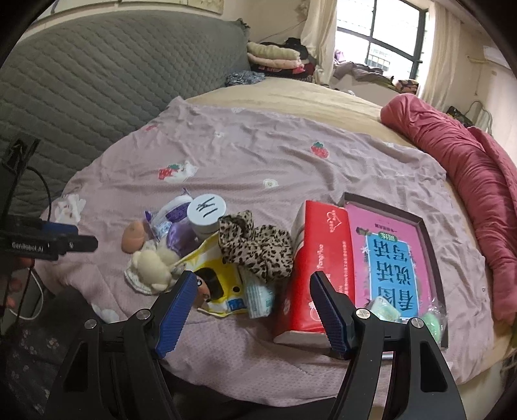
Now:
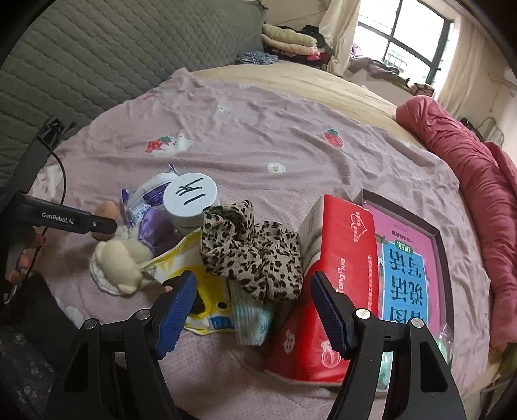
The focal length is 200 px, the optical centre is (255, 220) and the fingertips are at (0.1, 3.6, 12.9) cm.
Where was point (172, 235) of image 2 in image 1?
[192, 242]
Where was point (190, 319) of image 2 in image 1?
[212, 304]
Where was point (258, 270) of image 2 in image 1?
[259, 256]
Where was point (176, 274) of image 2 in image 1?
[201, 266]
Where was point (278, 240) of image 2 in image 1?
[273, 236]
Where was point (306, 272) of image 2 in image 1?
[295, 256]
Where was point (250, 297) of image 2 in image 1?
[256, 277]
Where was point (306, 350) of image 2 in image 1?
[298, 308]
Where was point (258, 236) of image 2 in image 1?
[258, 236]
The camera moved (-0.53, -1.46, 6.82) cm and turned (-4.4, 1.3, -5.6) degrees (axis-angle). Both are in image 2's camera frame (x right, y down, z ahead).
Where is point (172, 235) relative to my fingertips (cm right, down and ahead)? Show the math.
Match in image 1: (192, 242)
Lens distortion: too large to triangulate
Depth: about 19.5 cm
Right of the camera: about -8.7 cm
Down from the camera: about 1.6 cm
From the fingertips = (right, down, depth) - fingertips = (-8.7, 1.6, 19.5) - (0.1, 3.6, 12.9) = (-8.8, -2.0, 6.6) cm
Between the fingers? no
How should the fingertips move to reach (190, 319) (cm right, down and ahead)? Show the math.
Match in image 1: (212, 304)
Lens distortion: too large to triangulate
Depth: about 16.9 cm
Right of the camera: about -6.3 cm
Down from the camera: about 9.6 cm
From the fingertips = (right, down, depth) - fingertips = (-6.3, 9.6, 16.9) - (0.1, 3.6, 12.9) = (-6.4, 6.0, 4.0) cm
Between the fingers? no
